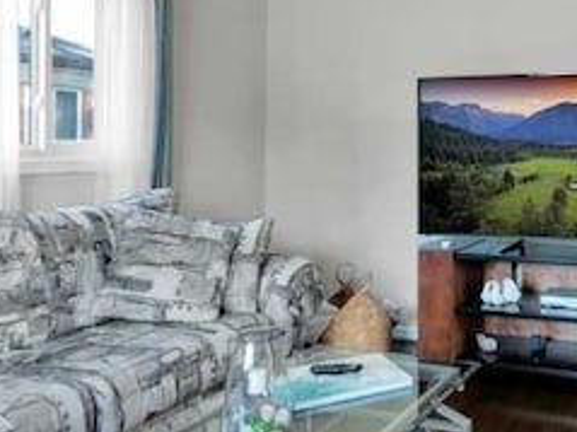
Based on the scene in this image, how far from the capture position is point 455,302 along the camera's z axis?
11.5 ft

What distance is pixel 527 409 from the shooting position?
10.1 ft

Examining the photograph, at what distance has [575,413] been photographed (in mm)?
2962

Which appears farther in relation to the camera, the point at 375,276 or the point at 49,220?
the point at 375,276

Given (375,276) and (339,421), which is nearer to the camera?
(339,421)

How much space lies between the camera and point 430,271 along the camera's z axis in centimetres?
355

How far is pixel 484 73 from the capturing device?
3797mm

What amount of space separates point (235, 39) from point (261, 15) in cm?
31

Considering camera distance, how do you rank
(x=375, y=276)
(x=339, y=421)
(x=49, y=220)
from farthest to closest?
(x=375, y=276)
(x=49, y=220)
(x=339, y=421)

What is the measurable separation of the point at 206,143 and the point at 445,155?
1.42m

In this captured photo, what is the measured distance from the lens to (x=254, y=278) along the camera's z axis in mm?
3229

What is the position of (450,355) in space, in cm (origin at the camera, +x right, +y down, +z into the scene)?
(82, 70, 351)

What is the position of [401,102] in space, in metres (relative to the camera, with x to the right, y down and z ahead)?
(0.68, -0.68, 4.13)

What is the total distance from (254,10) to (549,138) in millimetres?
2136

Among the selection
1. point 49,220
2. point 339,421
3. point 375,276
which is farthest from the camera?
point 375,276

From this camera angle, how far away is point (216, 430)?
2.11 metres

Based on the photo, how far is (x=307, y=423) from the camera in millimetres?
2076

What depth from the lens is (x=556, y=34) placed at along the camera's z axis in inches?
139

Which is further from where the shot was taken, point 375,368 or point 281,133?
point 281,133

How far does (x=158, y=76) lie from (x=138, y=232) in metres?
0.94

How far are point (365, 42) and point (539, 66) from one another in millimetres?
1121

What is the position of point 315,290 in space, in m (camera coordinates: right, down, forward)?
(0.15, 0.33, 3.27)

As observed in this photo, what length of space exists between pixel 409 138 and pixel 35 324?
216 cm
